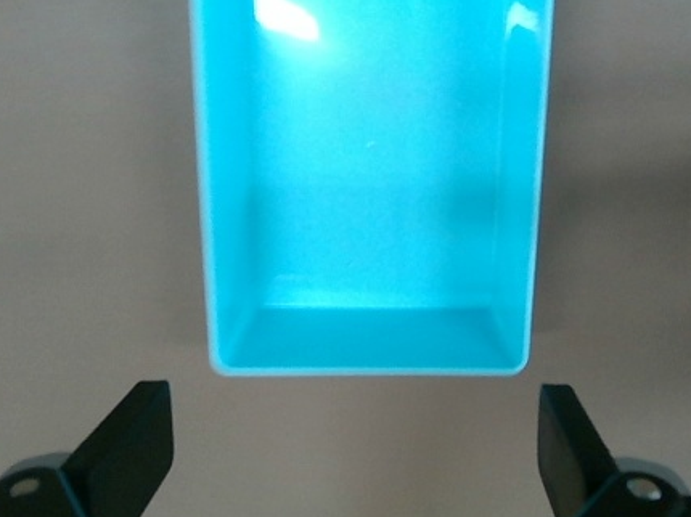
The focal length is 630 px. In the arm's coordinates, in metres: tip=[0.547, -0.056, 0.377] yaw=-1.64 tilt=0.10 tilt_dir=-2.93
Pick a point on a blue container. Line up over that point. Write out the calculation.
Blue container: at (373, 65)
Where the gripper would land: (369, 172)
Error right in the image ≈ 0.007 m
Error up in the image ≈ 0.093 m
Image right, in the arm's axes = (cos(yaw), sin(yaw)) = (cos(-1.64), sin(-1.64)) = (-0.069, -0.998)
Image up, in the arm's axes = (-sin(yaw), cos(yaw)) = (0.998, -0.069)
Move = error right × image right + error up × image up = 0.007 × (-0.069, -0.998) + 0.093 × (0.998, -0.069) = (0.092, -0.013) m
New position = tip + move = (0.547, -0.056) + (0.092, -0.013) = (0.639, -0.069) m
Length of the move = √(0.092² + (-0.013)²) = 0.093 m
Lined up already (within 0.02 m)? 0.093 ≥ 0.02, so no
